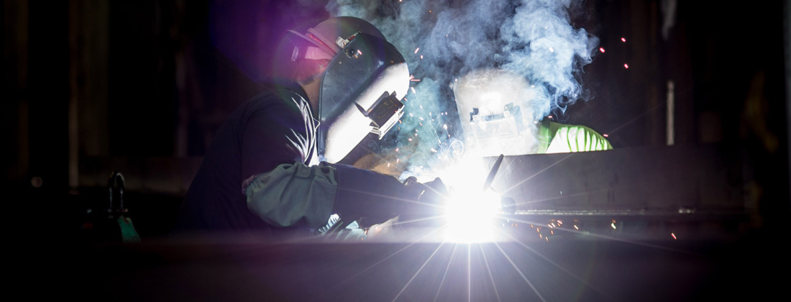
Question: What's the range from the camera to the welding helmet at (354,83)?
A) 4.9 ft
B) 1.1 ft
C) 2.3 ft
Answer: A

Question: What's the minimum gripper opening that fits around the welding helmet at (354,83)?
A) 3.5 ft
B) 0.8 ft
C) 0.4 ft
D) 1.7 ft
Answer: B

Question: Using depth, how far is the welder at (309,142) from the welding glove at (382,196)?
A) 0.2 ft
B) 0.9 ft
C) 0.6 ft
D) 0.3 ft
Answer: B

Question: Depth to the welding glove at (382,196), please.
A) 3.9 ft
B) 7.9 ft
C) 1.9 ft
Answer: A

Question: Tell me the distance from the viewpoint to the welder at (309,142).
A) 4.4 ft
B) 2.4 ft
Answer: A

